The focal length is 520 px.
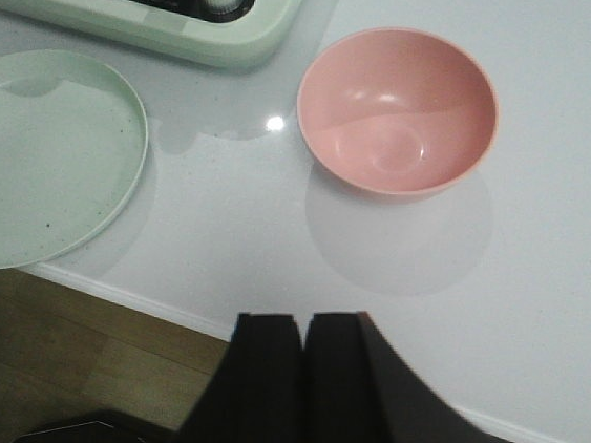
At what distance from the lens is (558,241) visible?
372 mm

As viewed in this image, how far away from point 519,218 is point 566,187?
4.6cm

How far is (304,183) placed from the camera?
1.295 ft

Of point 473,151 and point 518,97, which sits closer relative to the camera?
point 473,151

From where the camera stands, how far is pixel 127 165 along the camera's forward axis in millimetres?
393

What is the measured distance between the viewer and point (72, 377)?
3.757 feet

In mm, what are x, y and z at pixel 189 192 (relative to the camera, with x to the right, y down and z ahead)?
(-80, -22, 392)

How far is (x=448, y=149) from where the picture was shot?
379 mm

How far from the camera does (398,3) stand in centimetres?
46.0

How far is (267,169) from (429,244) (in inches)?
5.27

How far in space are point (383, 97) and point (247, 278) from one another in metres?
0.174

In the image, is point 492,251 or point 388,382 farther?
point 492,251

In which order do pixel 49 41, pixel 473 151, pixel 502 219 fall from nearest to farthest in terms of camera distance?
1. pixel 473 151
2. pixel 502 219
3. pixel 49 41

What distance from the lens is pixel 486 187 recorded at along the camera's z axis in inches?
15.34

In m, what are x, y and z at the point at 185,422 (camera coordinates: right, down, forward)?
(-0.017, 0.031, 0.080)

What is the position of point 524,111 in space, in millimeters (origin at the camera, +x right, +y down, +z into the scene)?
(182, -88, 414)

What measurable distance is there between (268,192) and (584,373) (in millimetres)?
245

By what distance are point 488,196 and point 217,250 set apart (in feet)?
0.670

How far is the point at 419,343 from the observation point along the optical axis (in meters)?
0.348

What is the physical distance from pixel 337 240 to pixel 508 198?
131 mm

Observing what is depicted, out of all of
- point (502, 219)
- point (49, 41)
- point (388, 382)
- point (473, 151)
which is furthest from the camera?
point (49, 41)

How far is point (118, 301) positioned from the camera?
36.3 centimetres

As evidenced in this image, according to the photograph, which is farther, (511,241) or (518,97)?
(518,97)
